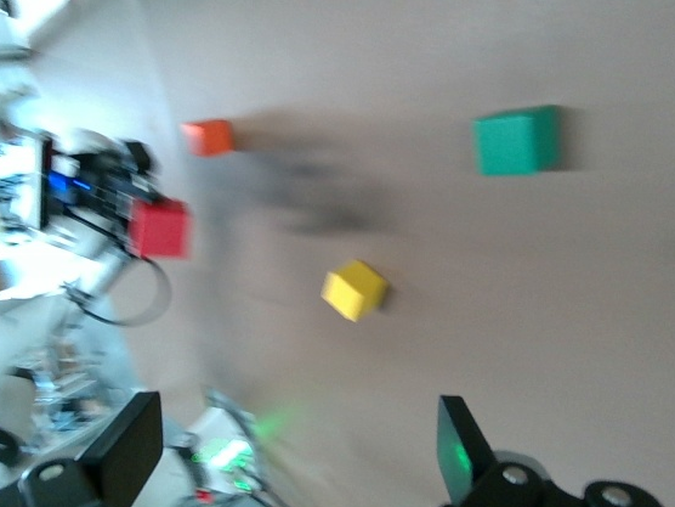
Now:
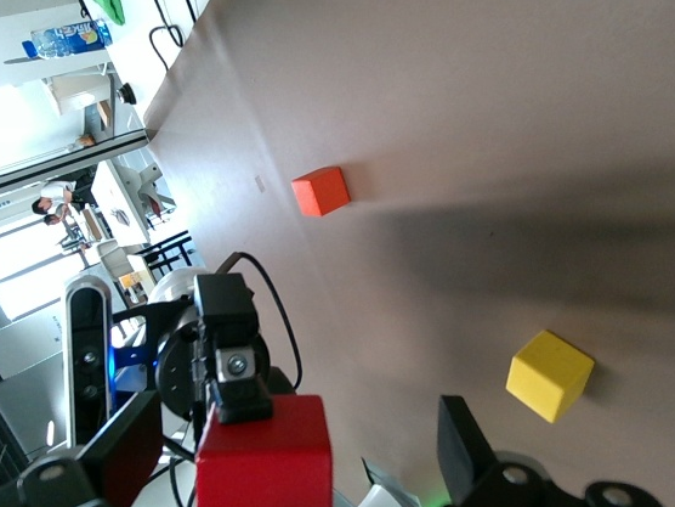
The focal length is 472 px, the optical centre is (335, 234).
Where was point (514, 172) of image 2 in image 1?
[350, 142]
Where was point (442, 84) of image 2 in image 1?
[313, 71]
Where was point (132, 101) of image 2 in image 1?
[14, 15]
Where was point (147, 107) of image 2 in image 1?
[36, 27]
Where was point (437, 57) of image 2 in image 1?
[312, 51]
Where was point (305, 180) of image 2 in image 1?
[196, 125]
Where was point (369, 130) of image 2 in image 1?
[256, 95]
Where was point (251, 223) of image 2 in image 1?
hidden
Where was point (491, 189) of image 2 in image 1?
[335, 152]
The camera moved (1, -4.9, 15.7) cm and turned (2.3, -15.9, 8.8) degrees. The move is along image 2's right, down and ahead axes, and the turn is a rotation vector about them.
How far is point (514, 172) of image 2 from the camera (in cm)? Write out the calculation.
Same point in image 1: (350, 142)
Lens distortion: small
Without the rotation = (350, 142) rotated by (-2.3, 15.9, -8.8) degrees = (471, 146)
Parallax in x = 471 - 514 = -43 px
Pixels from centre = 471 - 335 = 136 px
Depth = (focal length * move right - pixels from centre * move ahead) / parallax = (472 * 1 - 136 * 15.7) / (-43) = (472 - 2135.2) / (-43) = -1663.2 / (-43) = 38.7 cm
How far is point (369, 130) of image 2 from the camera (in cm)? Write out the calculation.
Same point in image 1: (256, 95)
Lens distortion: small
Without the rotation = (256, 95) rotated by (-2.3, 15.9, -8.8) degrees = (369, 120)
Parallax in y = 120 - 130 = -10 px
Pixels from centre = 120 - 234 = -114 px
Depth = (focal length * move down - pixels from centre * move ahead) / parallax = (472 * (-4.9) - (-114) * 15.7) / (-10) = (-2312.8 - (-1789.8)) / (-10) = -523 / (-10) = 52.3 cm
